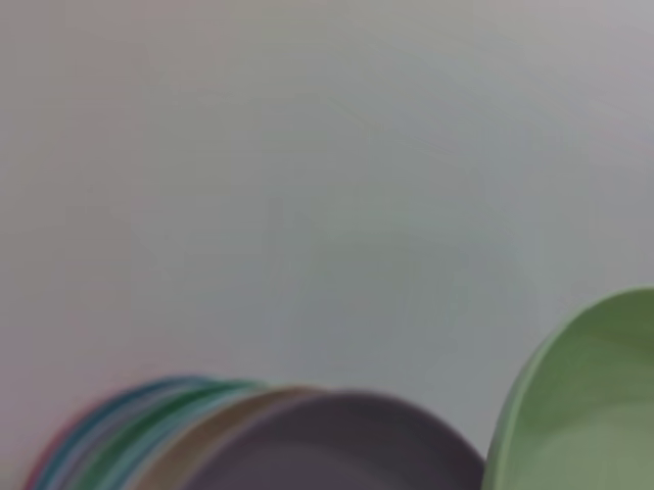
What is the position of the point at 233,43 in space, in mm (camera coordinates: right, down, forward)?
(-60, -142, 435)

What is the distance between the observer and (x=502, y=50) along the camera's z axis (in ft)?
1.674

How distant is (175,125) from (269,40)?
3.74 inches

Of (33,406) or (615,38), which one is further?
(615,38)

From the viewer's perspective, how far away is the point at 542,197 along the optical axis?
494mm

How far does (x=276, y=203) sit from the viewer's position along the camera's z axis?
0.438m

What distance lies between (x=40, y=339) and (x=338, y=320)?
189mm

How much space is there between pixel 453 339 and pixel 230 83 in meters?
0.242

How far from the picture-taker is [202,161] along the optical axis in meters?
0.426

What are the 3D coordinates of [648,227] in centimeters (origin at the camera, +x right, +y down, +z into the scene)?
(26.7, -1.7, 51.2)

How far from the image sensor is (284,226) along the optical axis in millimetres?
437

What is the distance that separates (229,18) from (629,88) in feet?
1.126

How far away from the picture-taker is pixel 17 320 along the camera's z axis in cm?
36.5

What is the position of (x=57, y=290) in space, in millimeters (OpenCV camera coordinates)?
(-157, 26, 376)

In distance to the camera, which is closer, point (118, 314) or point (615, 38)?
point (118, 314)

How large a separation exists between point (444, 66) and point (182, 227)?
24.2 cm

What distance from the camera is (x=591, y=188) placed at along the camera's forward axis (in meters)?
0.506

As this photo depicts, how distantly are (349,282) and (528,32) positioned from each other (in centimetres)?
26.6

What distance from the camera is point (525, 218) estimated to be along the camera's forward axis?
1.597 ft

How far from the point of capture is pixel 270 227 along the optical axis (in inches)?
17.09
